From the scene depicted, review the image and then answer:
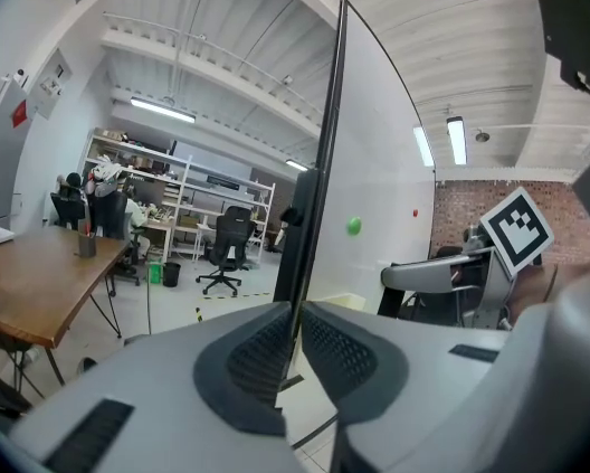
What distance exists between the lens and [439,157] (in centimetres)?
288.5

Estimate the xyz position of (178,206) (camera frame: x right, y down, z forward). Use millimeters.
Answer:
(-2431, -580, 3067)

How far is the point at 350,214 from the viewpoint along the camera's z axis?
29.8 centimetres

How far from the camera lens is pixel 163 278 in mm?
2040

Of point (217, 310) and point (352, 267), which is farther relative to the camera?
point (217, 310)

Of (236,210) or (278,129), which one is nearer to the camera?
(236,210)

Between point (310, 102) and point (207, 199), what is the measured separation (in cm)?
411.1

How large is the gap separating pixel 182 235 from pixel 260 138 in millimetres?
3596

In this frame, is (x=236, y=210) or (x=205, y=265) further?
(x=205, y=265)

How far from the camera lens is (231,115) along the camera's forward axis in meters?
3.065

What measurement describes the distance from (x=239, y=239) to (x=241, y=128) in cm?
303.3

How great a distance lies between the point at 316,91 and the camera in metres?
2.052

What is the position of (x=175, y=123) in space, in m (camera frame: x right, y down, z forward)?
(-2.970, -2.704, 3.099)

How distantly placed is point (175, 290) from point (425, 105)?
4596 mm

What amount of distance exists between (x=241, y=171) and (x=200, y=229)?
10.955ft

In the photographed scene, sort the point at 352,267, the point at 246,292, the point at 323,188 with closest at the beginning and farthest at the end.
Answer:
the point at 323,188
the point at 352,267
the point at 246,292

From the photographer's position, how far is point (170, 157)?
282.0 centimetres

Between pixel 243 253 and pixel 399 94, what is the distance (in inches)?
100.24

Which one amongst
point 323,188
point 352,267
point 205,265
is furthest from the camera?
point 205,265

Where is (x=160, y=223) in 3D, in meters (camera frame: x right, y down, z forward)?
(-2.034, -0.158, 2.159)

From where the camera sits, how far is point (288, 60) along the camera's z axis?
60.22 inches

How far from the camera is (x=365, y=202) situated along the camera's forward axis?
33.1 cm

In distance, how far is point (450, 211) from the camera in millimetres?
2860
